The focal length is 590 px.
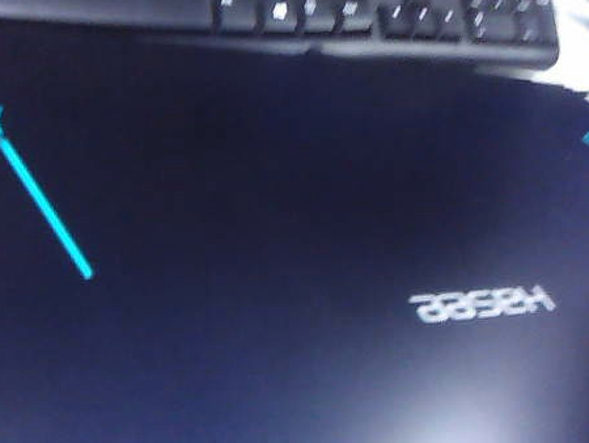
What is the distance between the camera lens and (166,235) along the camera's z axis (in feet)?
0.692

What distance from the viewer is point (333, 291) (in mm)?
226

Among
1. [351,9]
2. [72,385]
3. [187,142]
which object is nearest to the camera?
[72,385]

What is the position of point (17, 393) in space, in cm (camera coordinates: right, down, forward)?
(-8.0, 5.0, 16.7)

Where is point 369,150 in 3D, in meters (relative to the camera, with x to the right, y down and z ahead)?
(0.034, -0.032, 0.273)

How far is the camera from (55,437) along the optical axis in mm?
165

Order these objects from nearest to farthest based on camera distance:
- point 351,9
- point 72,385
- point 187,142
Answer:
1. point 72,385
2. point 187,142
3. point 351,9

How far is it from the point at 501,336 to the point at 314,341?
84 mm

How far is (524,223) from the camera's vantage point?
11.29 inches

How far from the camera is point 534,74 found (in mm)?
408

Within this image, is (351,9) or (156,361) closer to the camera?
(156,361)

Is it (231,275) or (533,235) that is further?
(533,235)

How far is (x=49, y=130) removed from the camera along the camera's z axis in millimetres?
214

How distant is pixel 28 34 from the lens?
0.235m

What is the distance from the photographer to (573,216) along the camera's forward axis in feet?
0.994

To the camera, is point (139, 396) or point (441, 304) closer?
point (139, 396)

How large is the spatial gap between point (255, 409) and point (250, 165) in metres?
0.098

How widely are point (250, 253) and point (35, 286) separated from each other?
76mm

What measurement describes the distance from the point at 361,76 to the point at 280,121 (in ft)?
0.197

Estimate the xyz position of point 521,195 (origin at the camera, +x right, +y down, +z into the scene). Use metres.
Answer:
(0.109, -0.012, 0.296)

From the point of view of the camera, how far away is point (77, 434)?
0.549 ft

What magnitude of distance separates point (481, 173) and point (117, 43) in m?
0.178

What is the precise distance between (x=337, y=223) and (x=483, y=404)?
88 millimetres
